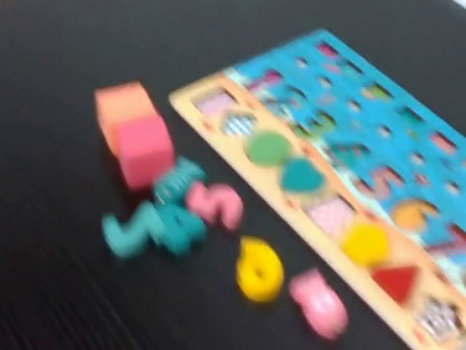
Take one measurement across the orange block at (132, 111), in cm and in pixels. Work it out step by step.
True span: about 4.2 cm
Opposite edges: (99, 125), (152, 103)
Apparent span = sqrt((152 - 99)^2 + (125 - 103)^2) = 57 px
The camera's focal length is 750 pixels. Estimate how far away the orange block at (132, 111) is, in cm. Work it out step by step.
Depth = focal length * true span / apparent span = 750 * 4.2 / 57 = 55.3 cm
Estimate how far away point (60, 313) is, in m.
0.467
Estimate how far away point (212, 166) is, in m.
0.563
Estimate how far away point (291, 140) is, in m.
0.588
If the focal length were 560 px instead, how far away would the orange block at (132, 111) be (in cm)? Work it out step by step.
Depth = focal length * true span / apparent span = 560 * 4.2 / 57 = 41.3 cm
